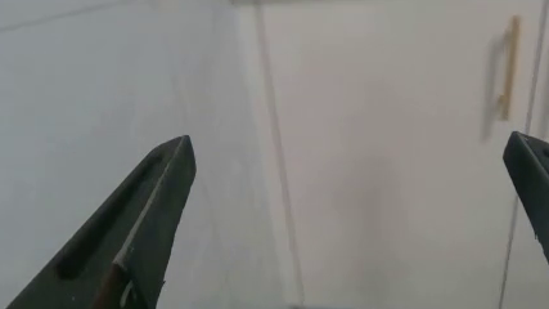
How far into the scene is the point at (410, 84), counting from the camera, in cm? 61.8 centimetres.
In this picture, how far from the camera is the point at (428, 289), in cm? 79.7 centimetres.
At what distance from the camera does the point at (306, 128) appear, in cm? 70.0 centimetres.
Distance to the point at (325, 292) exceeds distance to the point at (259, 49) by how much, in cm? 21.2 centimetres.
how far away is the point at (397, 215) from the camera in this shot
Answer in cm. 73.4 centimetres.
